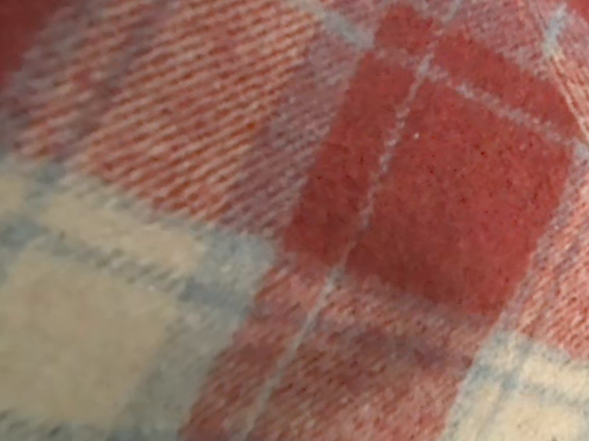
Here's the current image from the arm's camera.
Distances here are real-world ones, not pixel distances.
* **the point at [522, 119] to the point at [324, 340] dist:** 5.6 centimeters
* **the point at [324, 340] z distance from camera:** 10.3 centimeters
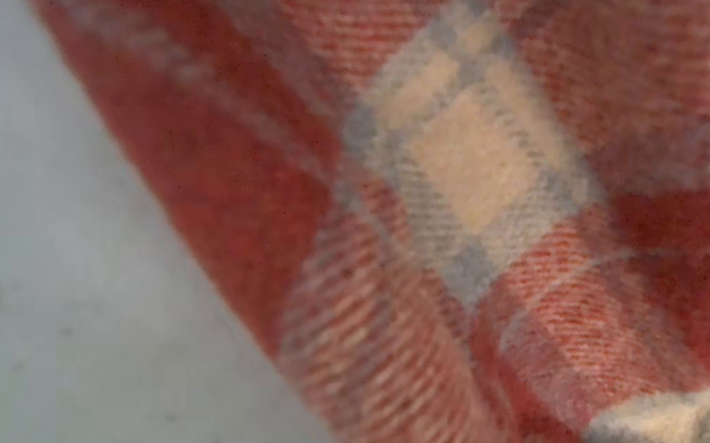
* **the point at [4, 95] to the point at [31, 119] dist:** 0.4 centimeters
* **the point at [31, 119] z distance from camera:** 7.9 centimeters
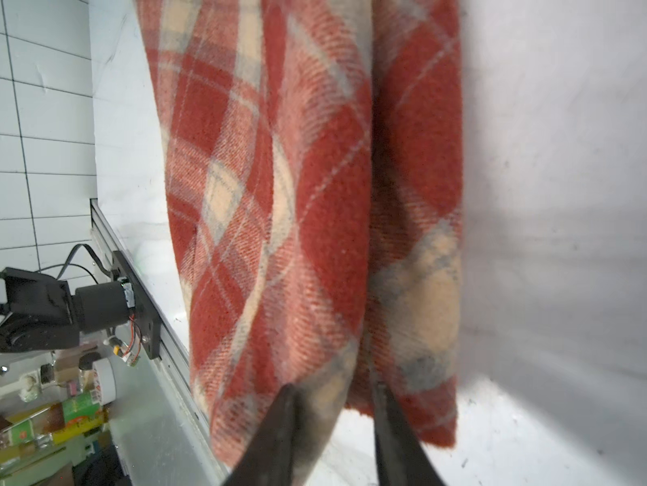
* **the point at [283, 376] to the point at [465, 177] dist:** 9.5 centimeters
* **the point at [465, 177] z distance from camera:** 10.1 centimeters
